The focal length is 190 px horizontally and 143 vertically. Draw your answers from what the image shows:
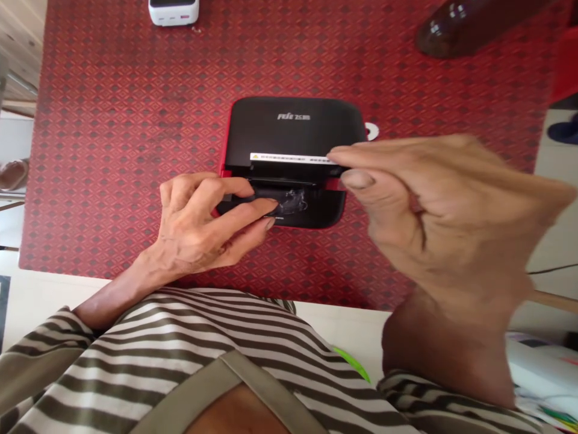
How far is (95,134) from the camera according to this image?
0.20m

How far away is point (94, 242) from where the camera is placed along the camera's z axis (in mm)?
208

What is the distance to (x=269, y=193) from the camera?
0.21m

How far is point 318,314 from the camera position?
4.093ft

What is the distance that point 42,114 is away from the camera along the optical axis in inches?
6.53

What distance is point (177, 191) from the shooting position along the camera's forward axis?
0.435 feet

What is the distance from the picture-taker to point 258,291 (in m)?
0.31

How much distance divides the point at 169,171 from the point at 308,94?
249 mm

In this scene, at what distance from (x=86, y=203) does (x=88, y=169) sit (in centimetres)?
7.4

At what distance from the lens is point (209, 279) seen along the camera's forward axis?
0.28 meters

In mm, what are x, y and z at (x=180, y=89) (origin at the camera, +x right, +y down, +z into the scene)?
(-146, -257, 254)

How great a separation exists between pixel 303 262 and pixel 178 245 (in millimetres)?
228

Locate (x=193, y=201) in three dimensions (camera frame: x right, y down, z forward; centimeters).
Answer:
(-6.5, -1.5, 13.4)

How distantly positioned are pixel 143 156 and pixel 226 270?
0.873 feet

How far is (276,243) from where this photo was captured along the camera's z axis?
320 mm

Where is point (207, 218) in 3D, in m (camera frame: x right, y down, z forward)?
(-0.059, 0.002, 0.147)

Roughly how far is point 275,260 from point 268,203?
0.17 m

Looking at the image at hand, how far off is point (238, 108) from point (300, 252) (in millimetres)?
262
